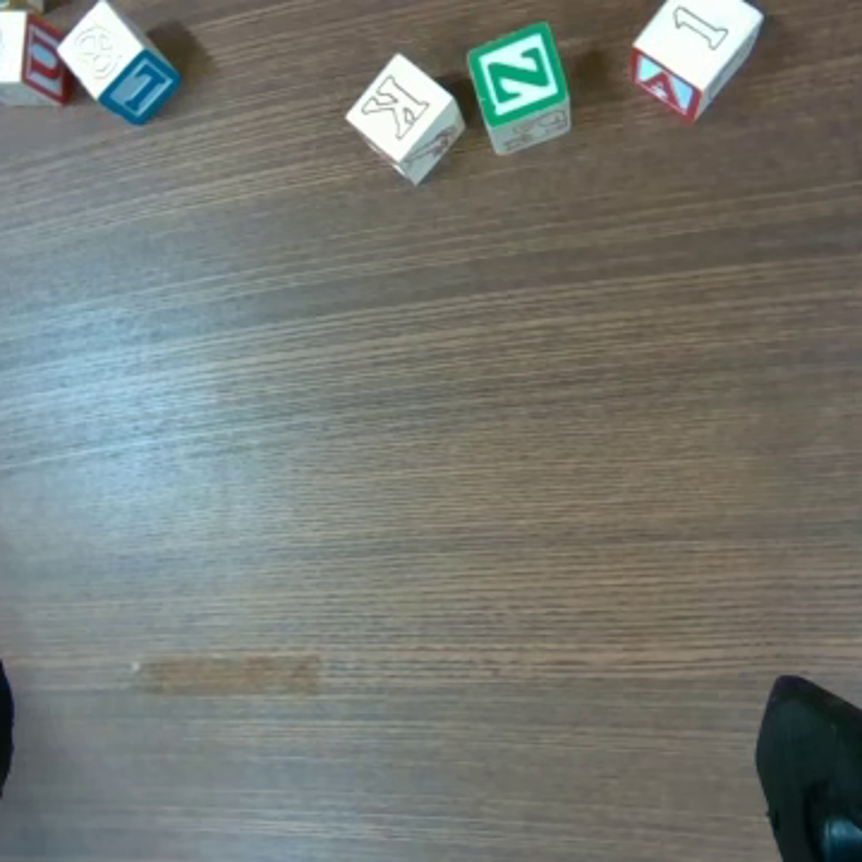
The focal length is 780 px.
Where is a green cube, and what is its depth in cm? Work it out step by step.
Pixel: (518, 63)
Edge pixels: (481, 102), (563, 75)
Apparent span = sqrt((563 - 481)^2 + (102 - 75)^2) = 86 px
Actual span ≈ 2.9 cm
Depth = focal length * actual span / apparent span = 780 * 2.9 / 86 = 26.3 cm
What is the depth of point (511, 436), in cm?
30.1
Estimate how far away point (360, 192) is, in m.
0.316
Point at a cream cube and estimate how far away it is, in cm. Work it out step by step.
Pixel: (405, 116)
Edge pixels: (369, 86), (447, 153)
Apparent span = sqrt((447 - 369)^2 + (153 - 86)^2) = 103 px
Actual span ≈ 3.9 cm
Depth = focal length * actual span / apparent span = 780 * 3.9 / 103 = 29.5 cm
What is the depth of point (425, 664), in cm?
31.1
